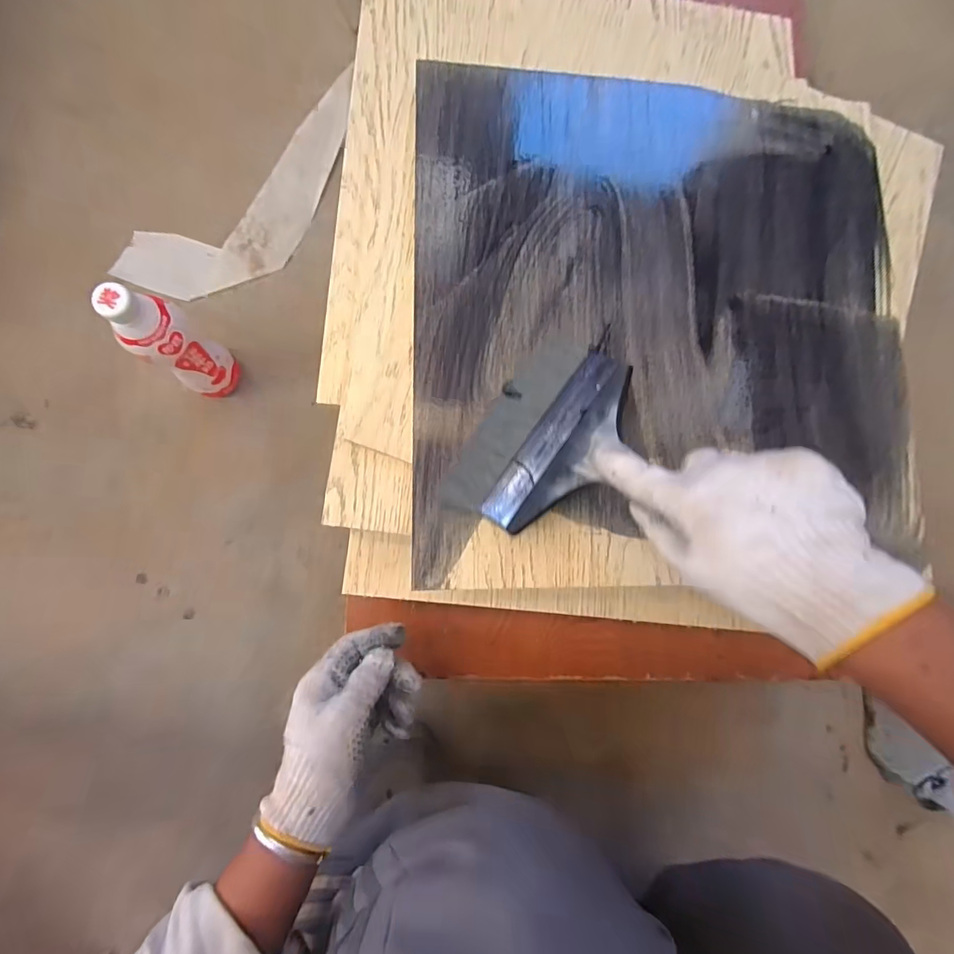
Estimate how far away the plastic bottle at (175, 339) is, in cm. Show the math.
Edge pixels: (91, 292), (239, 382)
Physical size ≈ 18.9 cm
Apparent size = √((239 - 91)² + (382 - 292)²) = 173 px
Focal length ≈ 480 px
Distance = focal length × physical size / apparent size = 480 × 18.9 / 173 = 52.4 cm
